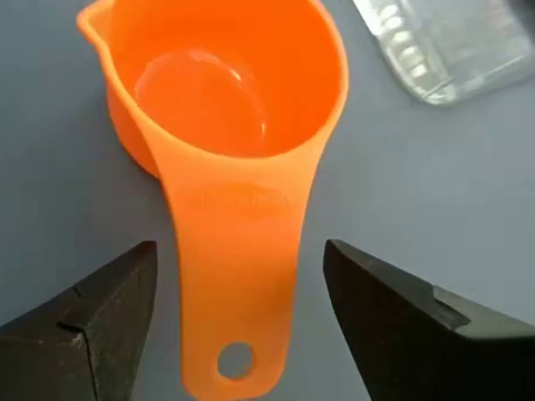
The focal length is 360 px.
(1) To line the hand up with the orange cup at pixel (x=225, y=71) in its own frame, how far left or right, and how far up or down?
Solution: left: 8 millimetres and up: 54 millimetres
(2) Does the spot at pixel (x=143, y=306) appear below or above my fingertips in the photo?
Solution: below
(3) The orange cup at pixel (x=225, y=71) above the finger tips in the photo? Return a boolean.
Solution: true
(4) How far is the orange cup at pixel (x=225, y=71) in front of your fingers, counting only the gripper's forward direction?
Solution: 55 millimetres
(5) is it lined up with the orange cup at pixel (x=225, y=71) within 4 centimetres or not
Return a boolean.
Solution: false
